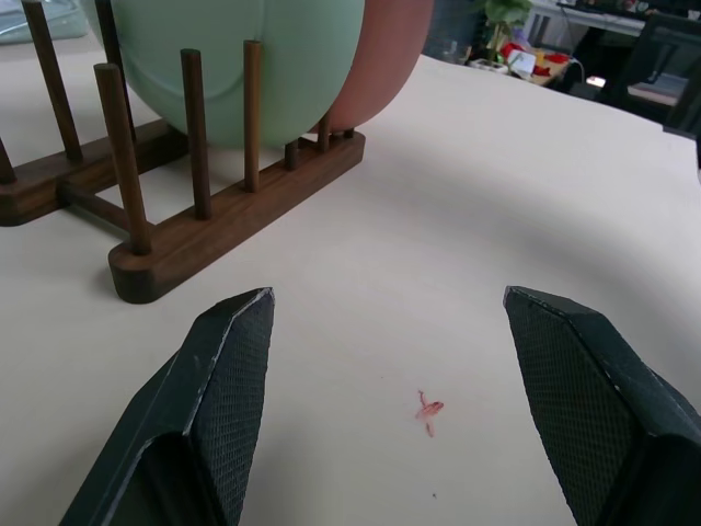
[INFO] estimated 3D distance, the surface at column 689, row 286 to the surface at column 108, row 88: 13 inches
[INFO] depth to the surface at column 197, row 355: 3 inches
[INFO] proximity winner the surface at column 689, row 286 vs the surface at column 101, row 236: the surface at column 101, row 236
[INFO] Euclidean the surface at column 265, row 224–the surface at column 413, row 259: 3 inches
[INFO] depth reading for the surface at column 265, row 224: 10 inches
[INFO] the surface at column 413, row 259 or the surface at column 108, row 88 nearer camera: the surface at column 108, row 88
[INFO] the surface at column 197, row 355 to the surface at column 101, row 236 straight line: 7 inches
